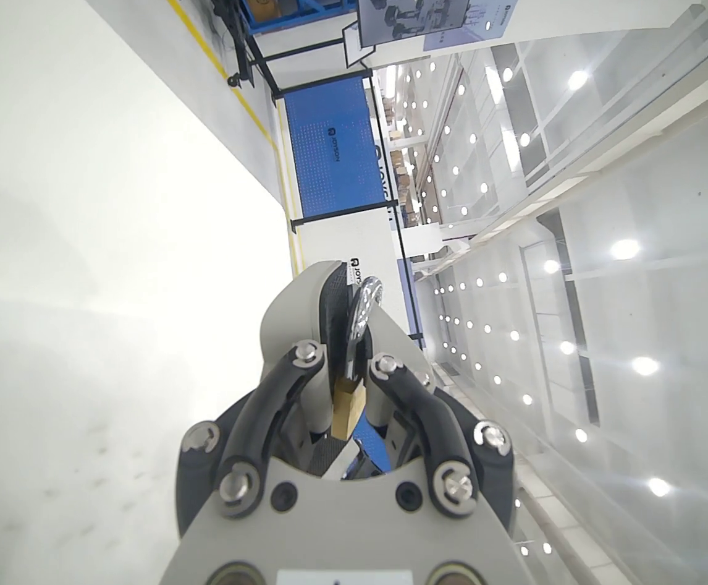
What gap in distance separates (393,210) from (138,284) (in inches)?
117.10

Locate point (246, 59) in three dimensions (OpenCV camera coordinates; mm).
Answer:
(-734, -1586, 1933)

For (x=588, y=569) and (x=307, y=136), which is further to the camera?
(x=588, y=569)

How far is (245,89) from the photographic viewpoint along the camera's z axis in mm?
2252

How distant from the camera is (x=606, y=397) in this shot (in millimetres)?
7611

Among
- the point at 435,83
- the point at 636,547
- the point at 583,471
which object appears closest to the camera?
the point at 636,547

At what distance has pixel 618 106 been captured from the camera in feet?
17.147

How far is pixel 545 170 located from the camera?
7.713 metres

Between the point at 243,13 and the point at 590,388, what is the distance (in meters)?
11.060

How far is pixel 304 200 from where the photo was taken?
3.105 metres

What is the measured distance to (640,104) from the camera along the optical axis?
15.219 feet

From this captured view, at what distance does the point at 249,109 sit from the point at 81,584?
109.34 inches

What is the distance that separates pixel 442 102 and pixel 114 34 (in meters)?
12.505

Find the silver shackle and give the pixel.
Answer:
(365, 306)

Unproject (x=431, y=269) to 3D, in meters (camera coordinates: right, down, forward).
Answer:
(3.311, -0.991, 12.635)

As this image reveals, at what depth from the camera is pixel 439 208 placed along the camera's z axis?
38.102 ft

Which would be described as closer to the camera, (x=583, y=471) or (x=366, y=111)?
(x=366, y=111)

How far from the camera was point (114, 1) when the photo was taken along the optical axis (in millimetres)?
997
